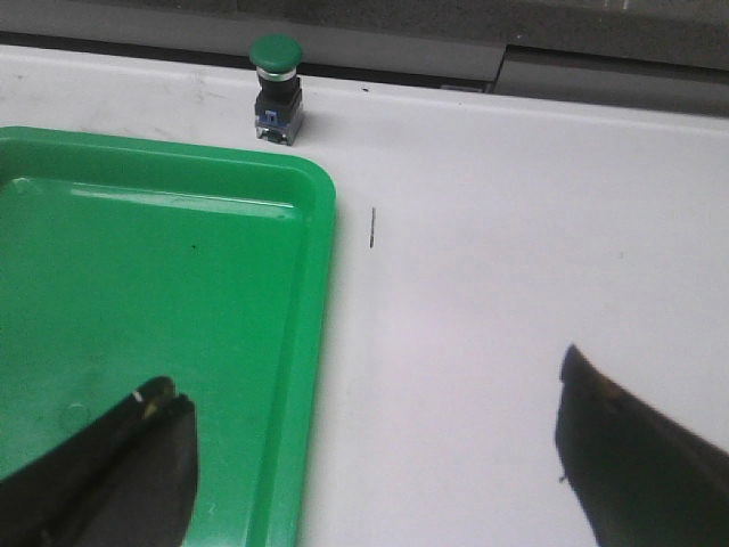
Prompt: Please report the distance between the lens and the surface at [711, 198].
Response: Approx. 46.4 centimetres.

Prompt: what depth is the surface at [606, 343] at
Response: Approx. 37.6 centimetres.

Prompt: Tell me the distance from the viewpoint to the surface at [165, 156].
Response: Approx. 39.7 centimetres.

Prompt: I want to know how far the surface at [273, 229] is from the camera.
Response: Approx. 40.3 centimetres.

